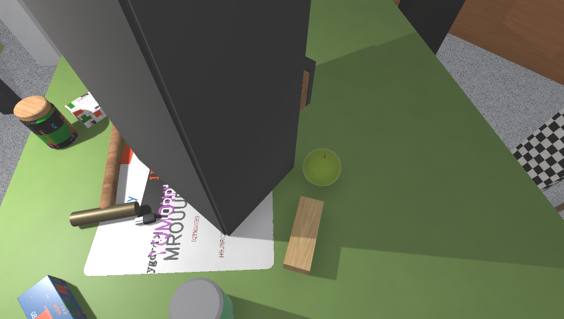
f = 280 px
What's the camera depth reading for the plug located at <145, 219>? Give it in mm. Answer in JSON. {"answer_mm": 513}
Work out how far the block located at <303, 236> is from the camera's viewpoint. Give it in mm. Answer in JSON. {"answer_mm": 482}
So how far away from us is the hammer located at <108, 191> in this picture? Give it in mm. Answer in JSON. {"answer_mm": 530}
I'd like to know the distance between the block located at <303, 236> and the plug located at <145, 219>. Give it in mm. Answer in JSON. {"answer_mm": 290}
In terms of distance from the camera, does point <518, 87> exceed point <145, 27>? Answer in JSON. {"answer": true}
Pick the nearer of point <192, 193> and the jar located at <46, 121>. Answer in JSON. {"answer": "point <192, 193>"}
